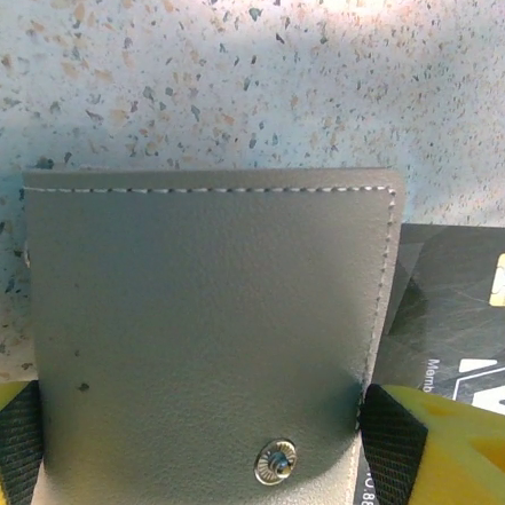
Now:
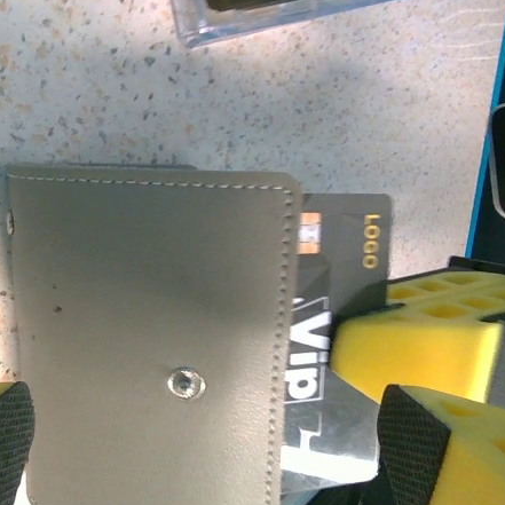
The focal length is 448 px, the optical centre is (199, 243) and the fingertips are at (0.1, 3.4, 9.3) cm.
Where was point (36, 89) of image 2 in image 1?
[118, 51]
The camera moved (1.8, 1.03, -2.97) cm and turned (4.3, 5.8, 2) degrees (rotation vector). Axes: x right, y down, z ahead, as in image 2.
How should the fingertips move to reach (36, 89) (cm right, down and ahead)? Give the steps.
Match in image 1: (118, 51)
Lens distortion: small
With the camera's turn undone = (118, 51) rotated by (-4.3, -5.8, -2) degrees = (67, 89)
Parallax in x = 67 - 36 = 31 px
Pixels from centre = 67 - 199 = -132 px
Depth = (focal length * move right - pixels from centre * move ahead) / parallax = (448 * 1.8 - (-132) * (-2.97)) / 31 = (806.4 - 392.04) / 31 = 414.36 / 31 = 13.4 cm
Right of the camera = (x - centre x) * depth / focal length = (36 - 199) * 13.4 / 448 = -4.9 cm
Down from the camera = (y - centre y) * depth / focal length = (89 - 243) * 13.4 / 448 = -4.6 cm
From the fingertips = (right, down, depth) - fingertips = (-4.9, -4.6, 13.4) - (0.1, 3.4, 9.3) = (-5.0, -8.0, 4.1) cm
Between the fingers? no
